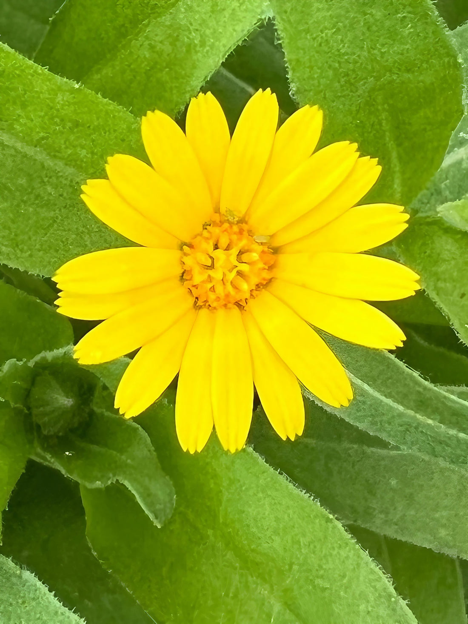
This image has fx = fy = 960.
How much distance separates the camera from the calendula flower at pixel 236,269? It's 95 millimetres away.
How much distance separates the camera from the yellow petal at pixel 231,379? It's 92 millimetres away.
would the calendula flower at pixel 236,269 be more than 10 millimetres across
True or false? true
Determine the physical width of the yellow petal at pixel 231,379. I'd put it at 4 millimetres.
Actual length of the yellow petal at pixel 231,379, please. It comes to about 14 millimetres.
